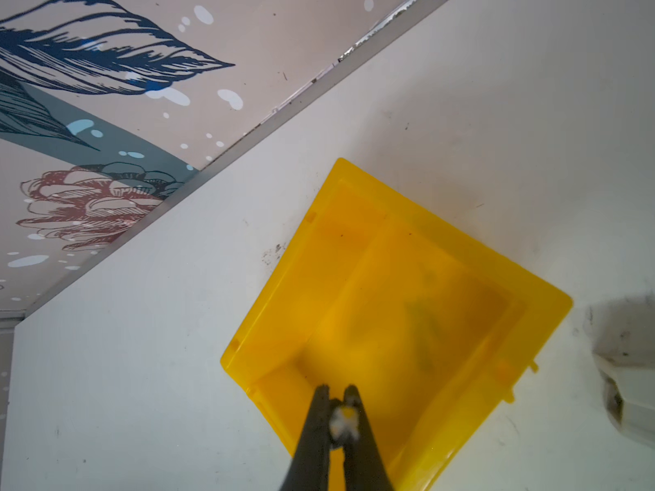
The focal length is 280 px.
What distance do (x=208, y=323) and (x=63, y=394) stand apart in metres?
0.355

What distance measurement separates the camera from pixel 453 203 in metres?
0.190

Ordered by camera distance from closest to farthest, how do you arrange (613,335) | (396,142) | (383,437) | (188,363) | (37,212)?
(613,335), (383,437), (396,142), (188,363), (37,212)

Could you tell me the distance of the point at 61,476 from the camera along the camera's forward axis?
41.8 cm

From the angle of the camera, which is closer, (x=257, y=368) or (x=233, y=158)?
(x=257, y=368)

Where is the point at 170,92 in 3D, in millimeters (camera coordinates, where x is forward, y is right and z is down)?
(287, -161, -148)

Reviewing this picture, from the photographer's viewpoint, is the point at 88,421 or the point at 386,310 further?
the point at 88,421

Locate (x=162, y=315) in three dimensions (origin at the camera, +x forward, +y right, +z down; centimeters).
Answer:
(34.9, -20.3, 8.1)

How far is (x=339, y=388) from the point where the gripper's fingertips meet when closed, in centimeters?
13.1

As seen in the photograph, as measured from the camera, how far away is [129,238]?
454 mm

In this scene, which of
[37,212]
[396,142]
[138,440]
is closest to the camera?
[396,142]

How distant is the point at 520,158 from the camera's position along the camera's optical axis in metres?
0.173

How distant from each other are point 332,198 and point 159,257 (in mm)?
314

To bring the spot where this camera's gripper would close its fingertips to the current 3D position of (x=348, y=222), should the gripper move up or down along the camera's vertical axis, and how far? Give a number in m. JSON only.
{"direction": "up", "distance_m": 0.063}

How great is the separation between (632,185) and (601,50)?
0.081 metres

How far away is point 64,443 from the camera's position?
16.92 inches

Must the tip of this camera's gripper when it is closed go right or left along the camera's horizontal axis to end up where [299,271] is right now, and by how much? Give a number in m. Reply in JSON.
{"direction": "left", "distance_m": 0.019}

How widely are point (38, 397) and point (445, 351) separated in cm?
68.4

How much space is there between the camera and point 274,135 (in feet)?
0.959

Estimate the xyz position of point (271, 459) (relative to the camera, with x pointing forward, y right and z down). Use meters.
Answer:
(0.239, -0.048, 0.171)

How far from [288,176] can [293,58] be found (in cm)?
11.5

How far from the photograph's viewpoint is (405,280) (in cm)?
19.9

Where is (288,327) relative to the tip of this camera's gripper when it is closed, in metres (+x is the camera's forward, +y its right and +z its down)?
(0.101, -0.029, 0.005)

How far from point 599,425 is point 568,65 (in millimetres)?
196

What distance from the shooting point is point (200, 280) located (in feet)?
1.053

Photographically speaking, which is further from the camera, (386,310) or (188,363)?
(188,363)

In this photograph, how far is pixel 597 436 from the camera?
139mm
